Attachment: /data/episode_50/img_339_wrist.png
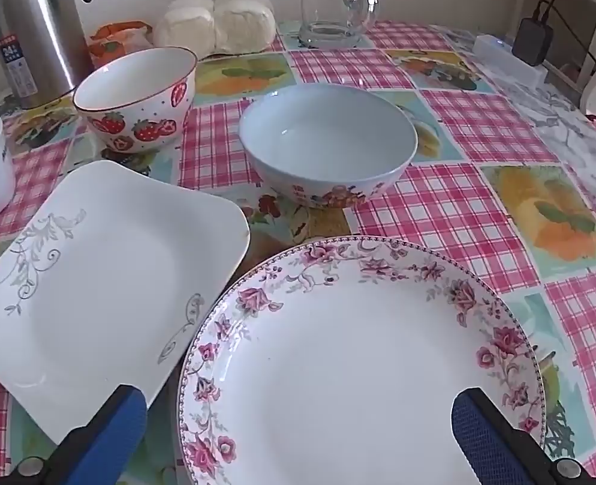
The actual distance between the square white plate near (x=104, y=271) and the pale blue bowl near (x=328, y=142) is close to 17.8 cm.
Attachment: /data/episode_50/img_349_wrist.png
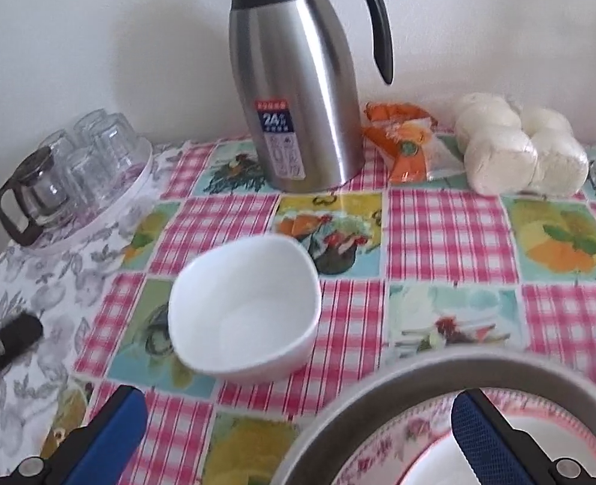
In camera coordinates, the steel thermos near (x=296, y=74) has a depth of 32.3 cm.
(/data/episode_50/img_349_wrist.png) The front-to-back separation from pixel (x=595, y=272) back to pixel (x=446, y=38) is 13.8 cm.
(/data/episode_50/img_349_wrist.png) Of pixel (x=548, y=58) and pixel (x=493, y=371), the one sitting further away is pixel (x=548, y=58).
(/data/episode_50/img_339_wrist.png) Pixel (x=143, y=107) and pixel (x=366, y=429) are 26.2 cm apart.
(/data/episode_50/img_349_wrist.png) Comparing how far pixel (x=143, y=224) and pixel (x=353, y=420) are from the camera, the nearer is pixel (x=353, y=420).
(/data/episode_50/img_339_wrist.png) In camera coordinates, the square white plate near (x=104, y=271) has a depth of 21.7 cm.
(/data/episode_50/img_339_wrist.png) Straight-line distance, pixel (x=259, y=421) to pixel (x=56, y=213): 20.5 cm.
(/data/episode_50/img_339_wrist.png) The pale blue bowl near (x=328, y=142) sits 26.0 cm from the camera.
